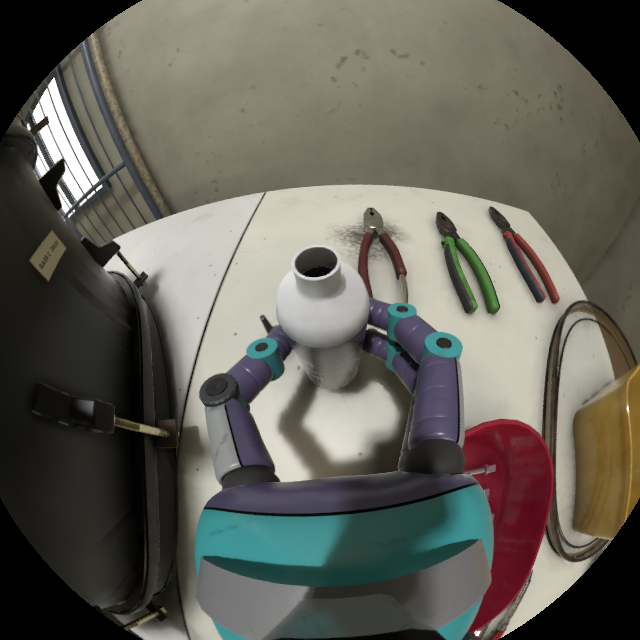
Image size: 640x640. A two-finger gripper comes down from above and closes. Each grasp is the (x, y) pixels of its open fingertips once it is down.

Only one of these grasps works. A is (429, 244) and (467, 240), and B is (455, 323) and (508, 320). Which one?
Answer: A

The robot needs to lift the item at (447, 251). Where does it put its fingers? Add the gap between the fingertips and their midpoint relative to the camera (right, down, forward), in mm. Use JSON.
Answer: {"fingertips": [[428, 244], [479, 253]], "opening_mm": 72, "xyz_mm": [162, -85, 221]}

